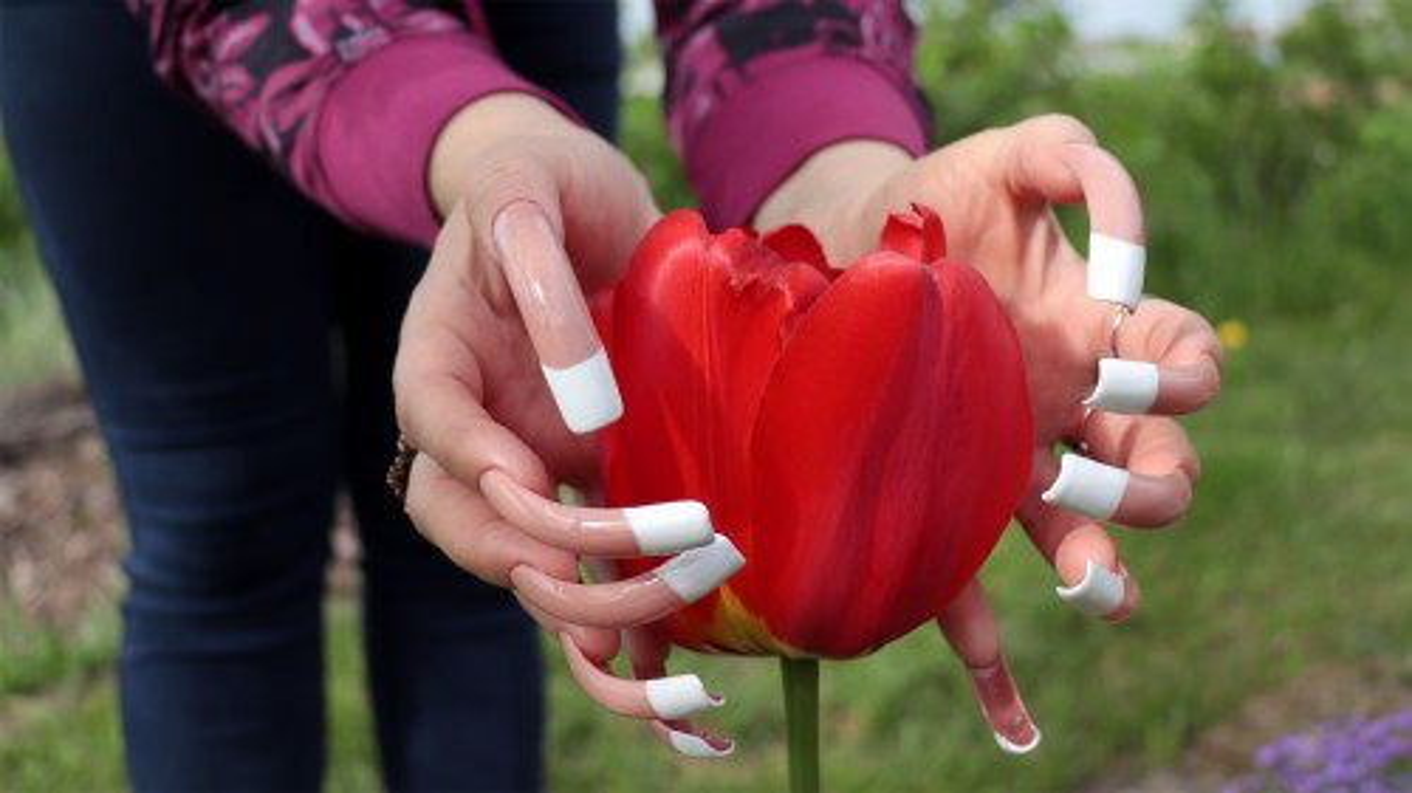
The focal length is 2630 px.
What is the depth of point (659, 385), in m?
0.565
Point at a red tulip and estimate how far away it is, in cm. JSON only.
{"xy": [814, 424], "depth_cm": 54.1}
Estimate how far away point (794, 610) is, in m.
0.552
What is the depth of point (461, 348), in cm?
60.9
